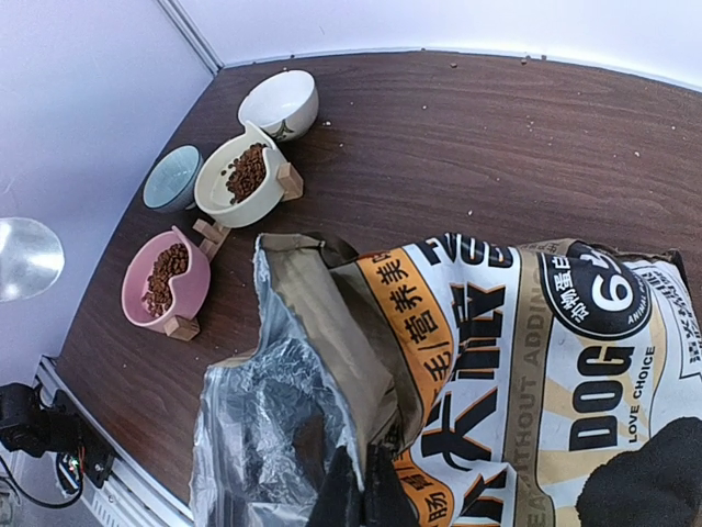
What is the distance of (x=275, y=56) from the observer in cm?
66.6

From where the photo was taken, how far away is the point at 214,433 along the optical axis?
0.571 ft

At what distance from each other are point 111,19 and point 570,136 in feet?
2.61

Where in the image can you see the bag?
[516,362]

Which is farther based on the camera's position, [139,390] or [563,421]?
[139,390]

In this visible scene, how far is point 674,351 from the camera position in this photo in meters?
0.21

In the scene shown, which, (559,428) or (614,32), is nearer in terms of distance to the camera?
(559,428)

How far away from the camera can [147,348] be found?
43.9 cm

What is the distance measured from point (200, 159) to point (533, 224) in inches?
17.12

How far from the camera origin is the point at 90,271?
581 millimetres

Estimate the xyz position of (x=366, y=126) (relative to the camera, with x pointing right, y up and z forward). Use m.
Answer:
(0.014, 0.181, 0.480)

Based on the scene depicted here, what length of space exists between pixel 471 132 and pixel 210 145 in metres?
0.43

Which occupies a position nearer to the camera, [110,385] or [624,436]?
[624,436]

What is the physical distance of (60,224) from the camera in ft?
1.69

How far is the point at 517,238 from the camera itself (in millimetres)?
348

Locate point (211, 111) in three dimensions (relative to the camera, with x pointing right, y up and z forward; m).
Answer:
(-0.281, 0.289, 0.643)

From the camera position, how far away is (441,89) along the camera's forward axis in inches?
18.54

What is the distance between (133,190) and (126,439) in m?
0.48
